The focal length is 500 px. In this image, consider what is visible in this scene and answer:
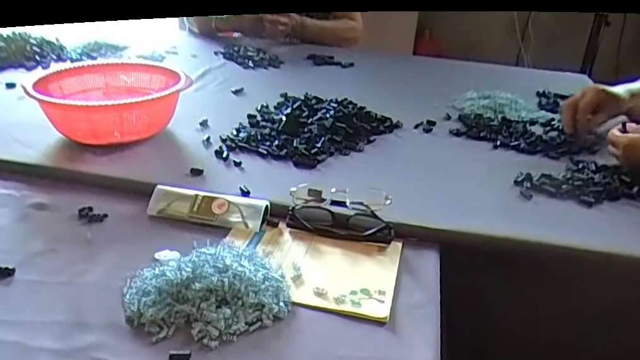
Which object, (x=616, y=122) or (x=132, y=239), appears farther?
(x=616, y=122)

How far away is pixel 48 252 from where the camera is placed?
1.865 feet

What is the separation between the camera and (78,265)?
56.2 cm

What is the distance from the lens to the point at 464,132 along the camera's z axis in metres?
0.93

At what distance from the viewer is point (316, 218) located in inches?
24.87

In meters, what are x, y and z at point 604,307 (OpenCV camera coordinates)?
(0.350, 0.156, 0.618)

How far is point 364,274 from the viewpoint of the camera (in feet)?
1.84

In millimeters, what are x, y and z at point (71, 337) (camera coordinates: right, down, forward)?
(-233, 147, 470)

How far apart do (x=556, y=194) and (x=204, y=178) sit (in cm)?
50.6

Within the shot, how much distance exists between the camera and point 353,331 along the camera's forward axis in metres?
0.49

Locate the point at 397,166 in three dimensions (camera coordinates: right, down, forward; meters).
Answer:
(0.132, -0.023, 0.856)

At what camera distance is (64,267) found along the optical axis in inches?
21.89

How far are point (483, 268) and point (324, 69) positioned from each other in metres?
0.81

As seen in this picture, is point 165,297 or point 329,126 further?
point 329,126

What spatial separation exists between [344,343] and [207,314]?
0.13 metres

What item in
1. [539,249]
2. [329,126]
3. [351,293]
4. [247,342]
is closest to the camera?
[247,342]

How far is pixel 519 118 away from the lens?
1.00 m

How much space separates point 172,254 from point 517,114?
2.458 feet

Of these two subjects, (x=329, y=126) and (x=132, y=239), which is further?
(x=329, y=126)

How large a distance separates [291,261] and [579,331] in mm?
384

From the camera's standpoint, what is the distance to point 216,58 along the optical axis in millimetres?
1313

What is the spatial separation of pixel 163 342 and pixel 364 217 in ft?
0.93

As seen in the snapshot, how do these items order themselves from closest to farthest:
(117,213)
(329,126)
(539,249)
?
(539,249) < (117,213) < (329,126)
